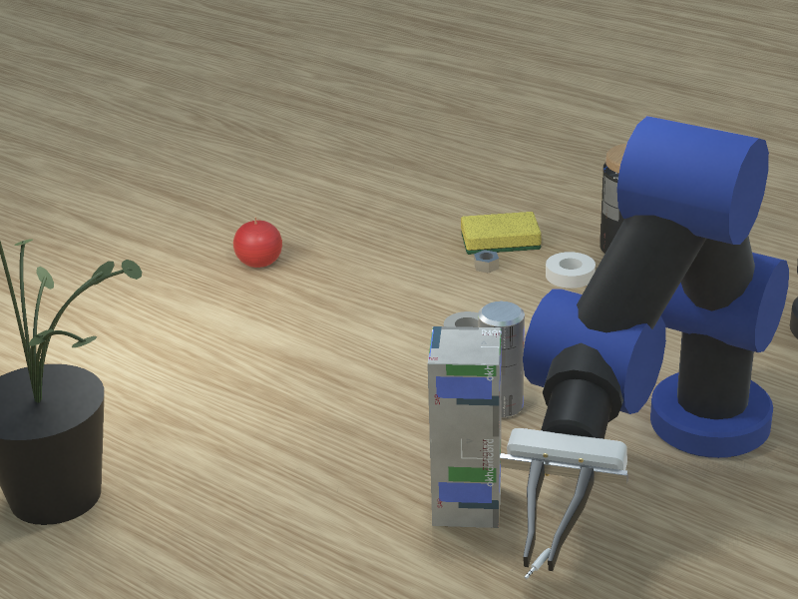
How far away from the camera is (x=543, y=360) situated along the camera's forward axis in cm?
142.3

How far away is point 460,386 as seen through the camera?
1.39m

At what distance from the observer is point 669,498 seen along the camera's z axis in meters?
1.51

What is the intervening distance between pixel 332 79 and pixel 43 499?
50.99 inches

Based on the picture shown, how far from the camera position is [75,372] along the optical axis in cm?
153.3

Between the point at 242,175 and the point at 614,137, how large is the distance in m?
0.62

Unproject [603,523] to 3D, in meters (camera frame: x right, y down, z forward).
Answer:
(0.216, 0.236, 1.482)

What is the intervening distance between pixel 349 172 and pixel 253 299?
0.41 metres

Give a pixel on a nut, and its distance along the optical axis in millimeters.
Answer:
(486,261), 1946 millimeters

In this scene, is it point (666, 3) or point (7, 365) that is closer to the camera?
point (7, 365)

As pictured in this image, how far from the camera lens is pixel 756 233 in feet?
6.64

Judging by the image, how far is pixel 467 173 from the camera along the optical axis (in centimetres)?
223.0

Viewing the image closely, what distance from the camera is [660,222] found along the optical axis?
1.34 m

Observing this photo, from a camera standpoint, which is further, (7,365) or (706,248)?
(7,365)

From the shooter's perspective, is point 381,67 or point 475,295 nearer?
point 475,295

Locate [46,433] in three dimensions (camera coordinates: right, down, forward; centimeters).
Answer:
(-36.1, 13.7, 143.7)

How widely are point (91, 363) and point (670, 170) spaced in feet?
2.70

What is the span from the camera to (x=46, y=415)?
1.47 metres
